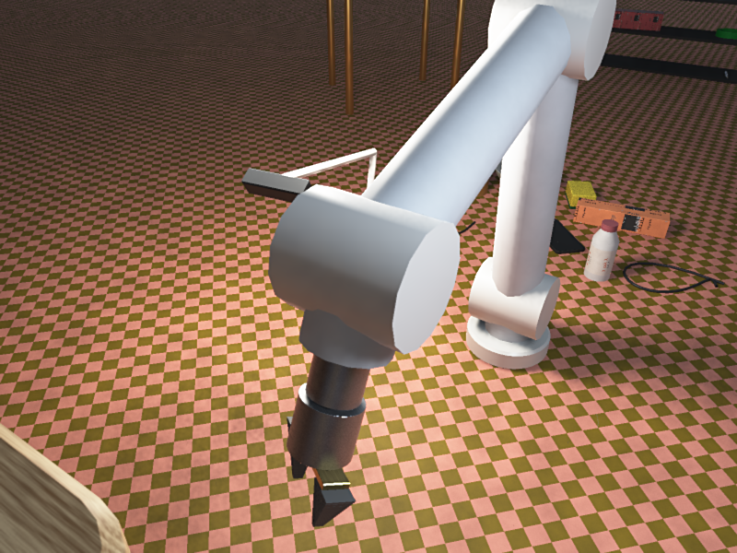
Question: I need to know which of the box at <624, 216> and point <526, 307> is farther from the camera.
Answer: The box at <624, 216>

Question: In this image, which is closer: point <231, 131> or the sponge at <579, 192>?
Answer: The sponge at <579, 192>

Question: distance from the box at <624, 216> to point <330, 331>?
Answer: Approx. 3.5 ft

Question: Distance of the phone at <564, 240> from camera < 2 ft? (Y/N)
Answer: N

Question: Could you estimate how far point <690, 332> is from the camera?
Answer: Approx. 3.3 ft

Question: how far away is point <655, 264> from the camera in this shot
Answer: Approx. 3.9 ft

Question: Tell me: point <594, 208> or point <208, 127>, which is nearer the camera?
Answer: Point <594, 208>

